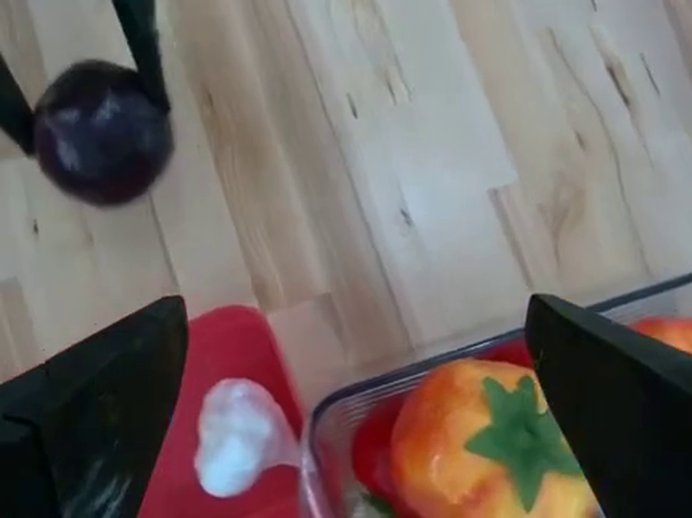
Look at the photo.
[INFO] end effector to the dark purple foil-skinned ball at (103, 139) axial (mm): 127
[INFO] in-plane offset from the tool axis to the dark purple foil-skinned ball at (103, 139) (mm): left: 98, then up: 15
